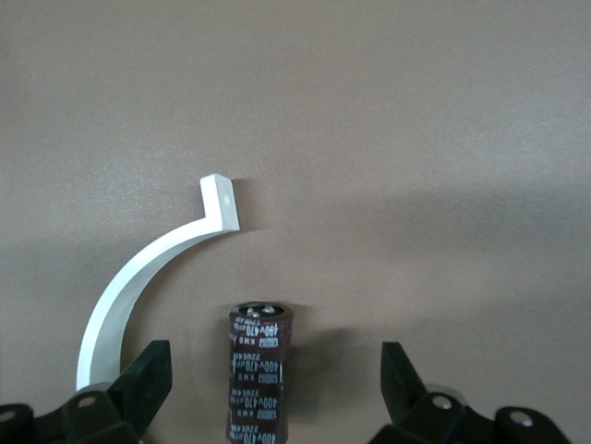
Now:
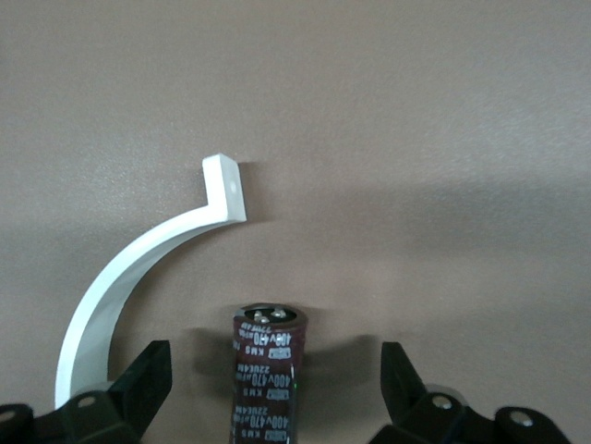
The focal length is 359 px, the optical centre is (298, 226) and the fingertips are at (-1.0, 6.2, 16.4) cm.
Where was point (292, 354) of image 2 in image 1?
[279, 343]
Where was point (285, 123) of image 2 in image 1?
[272, 144]
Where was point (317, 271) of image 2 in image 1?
[302, 272]
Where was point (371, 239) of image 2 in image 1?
[349, 243]
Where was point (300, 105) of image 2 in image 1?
[284, 129]
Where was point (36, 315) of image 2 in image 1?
[57, 316]
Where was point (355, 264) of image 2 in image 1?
[336, 266]
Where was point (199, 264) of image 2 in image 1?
[199, 268]
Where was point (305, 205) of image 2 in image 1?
[290, 215]
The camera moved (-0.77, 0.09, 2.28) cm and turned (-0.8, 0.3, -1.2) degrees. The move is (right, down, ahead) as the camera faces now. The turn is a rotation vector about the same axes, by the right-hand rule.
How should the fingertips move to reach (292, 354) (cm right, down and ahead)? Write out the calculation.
Match in image 1: (279, 343)
Lens distortion: small
Without the rotation = (279, 343) rotated by (0.8, -0.3, 1.2) degrees = (275, 337)
Parallax in x = 275 - 292 = -17 px
Pixels from centre = 275 - 298 = -23 px
Depth = (focal length * move right - pixels from centre * move ahead) / parallax = (359 * (-0.77) - (-23) * 2.28) / (-17) = (-276.43 - (-52.44)) / (-17) = -223.99 / (-17) = 13.2 cm
Right of the camera = (x - centre x) * depth / focal length = (292 - 298) * 13.2 / 359 = -0.2 cm
Down from the camera = (y - centre y) * depth / focal length = (354 - 226) * 13.2 / 359 = 4.7 cm
From the fingertips = (right, down, depth) - fingertips = (-0.2, 4.7, 13.2) - (-1.0, 6.2, 16.4) = (0.8, -1.5, -3.2) cm
Between the fingers? maybe
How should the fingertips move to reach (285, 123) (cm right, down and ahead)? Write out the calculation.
Match in image 1: (272, 144)
Lens distortion: small
Without the rotation = (272, 144) rotated by (0.8, -0.3, 1.2) degrees = (272, 138)
Parallax in y = 138 - 123 = 15 px
Pixels from centre = 138 - 226 = -88 px
Depth = (focal length * move down - pixels from centre * move ahead) / parallax = (359 * 0.09 - (-88) * 2.28) / 15 = (32.31 - (-200.64)) / 15 = 232.95 / 15 = 15.5 cm
Right of the camera = (x - centre x) * depth / focal length = (285 - 298) * 15.5 / 359 = -0.6 cm
Down from the camera = (y - centre y) * depth / focal length = (123 - 226) * 15.5 / 359 = -4.4 cm
From the fingertips = (right, down, depth) - fingertips = (-0.6, -4.4, 15.5) - (-1.0, 6.2, 16.4) = (0.4, -10.6, -0.9) cm
Between the fingers? no
